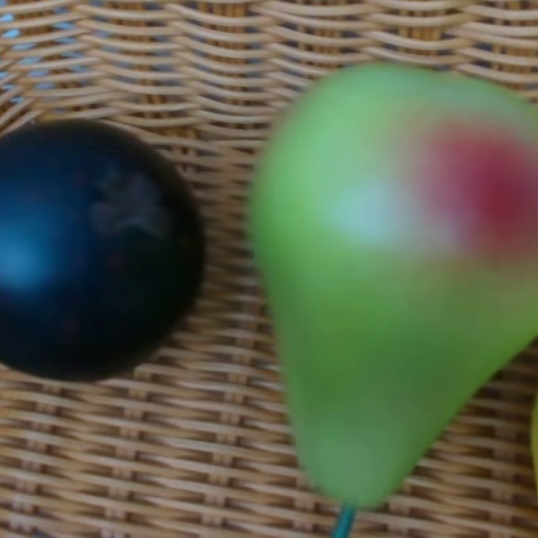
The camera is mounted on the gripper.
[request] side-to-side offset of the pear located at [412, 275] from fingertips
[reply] 2.8 centimetres to the right
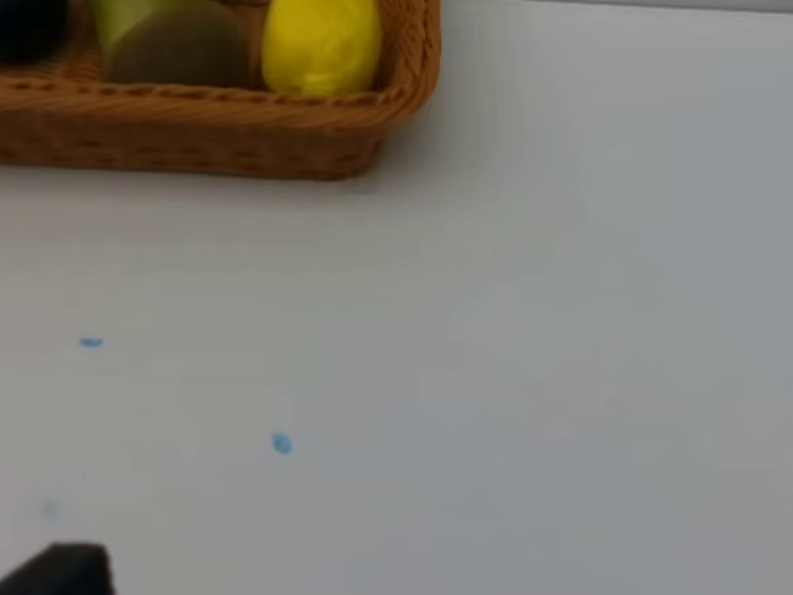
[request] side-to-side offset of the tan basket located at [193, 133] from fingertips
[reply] 14.1 centimetres to the left
